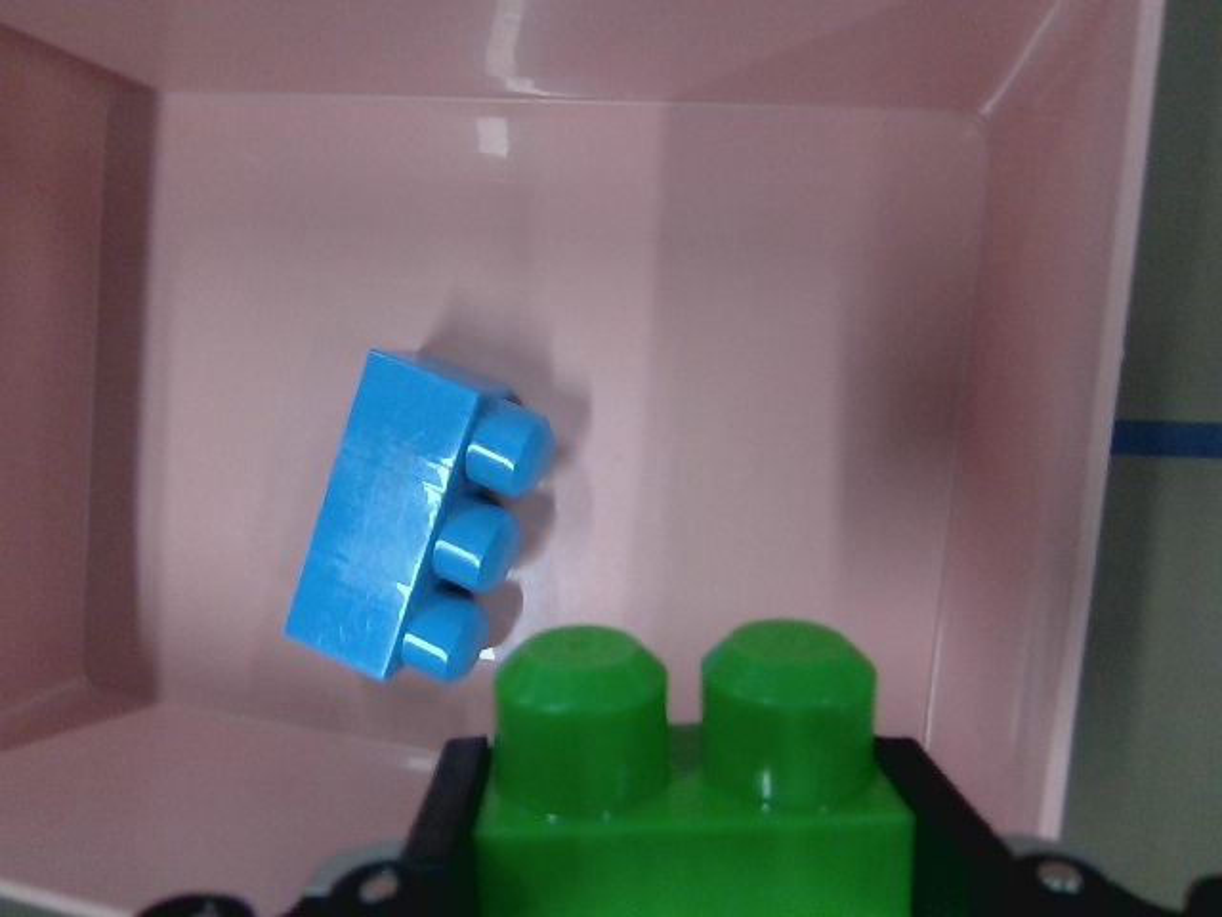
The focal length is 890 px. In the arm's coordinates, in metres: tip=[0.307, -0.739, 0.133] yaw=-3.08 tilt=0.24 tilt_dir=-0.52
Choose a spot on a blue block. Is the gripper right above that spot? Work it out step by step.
Blue block: at (413, 535)
Spot straight below the gripper: (680, 778)
Error right in the picture ≈ -0.091 m
Error up in the picture ≈ 0.038 m
Picture right, in the arm's axes = (cos(yaw), sin(yaw)) = (cos(-3.08), sin(-3.08)) = (-0.998, -0.062)
Picture up, in the arm's axes = (-sin(yaw), cos(yaw)) = (0.062, -0.998)
Move = error right × picture right + error up × picture up = -0.091 × (-0.998, -0.062) + 0.038 × (0.062, -0.998) = (0.093, -0.032) m
Target = tip + move = (0.307, -0.739) + (0.093, -0.032) = (0.400, -0.771) m
Distance to move = √(0.093² + (-0.032)²) = 0.098 m
Lined up (within 0.02 m)? 0.098 ≥ 0.02, so no
